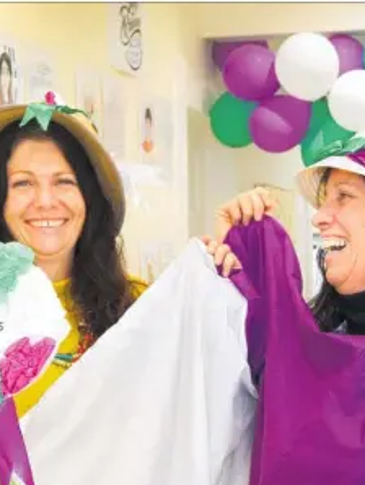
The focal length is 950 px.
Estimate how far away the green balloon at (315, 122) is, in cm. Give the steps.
Opposite edges: (322, 98), (313, 138)
Actual size: about 20.2 cm
Size in the image = sqrt((322 - 313)^2 + (138 - 98)^2) = 41 px
Depth = focal length * actual size / size in the image = 950 * 20.2 / 41 = 468.0 cm
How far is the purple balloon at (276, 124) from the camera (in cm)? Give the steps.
Opposite edges: (248, 124), (309, 124)
Actual size: about 29.7 cm
Size in the image = 309 - 248 = 61 px
Depth = focal length * actual size / size in the image = 950 * 29.7 / 61 = 462.5 cm
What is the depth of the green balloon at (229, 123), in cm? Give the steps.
Opposite edges: (228, 92), (228, 147)
Actual size: about 28.2 cm
Size in the image = 147 - 92 = 55 px
Depth = focal length * actual size / size in the image = 950 * 28.2 / 55 = 487.1 cm
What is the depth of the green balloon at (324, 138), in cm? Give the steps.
Opposite edges: (304, 164), (343, 128)
Actual size: about 26.0 cm
Size in the image = sqrt((343 - 304)^2 + (164 - 128)^2) = 53 px
Depth = focal length * actual size / size in the image = 950 * 26.0 / 53 = 466.0 cm
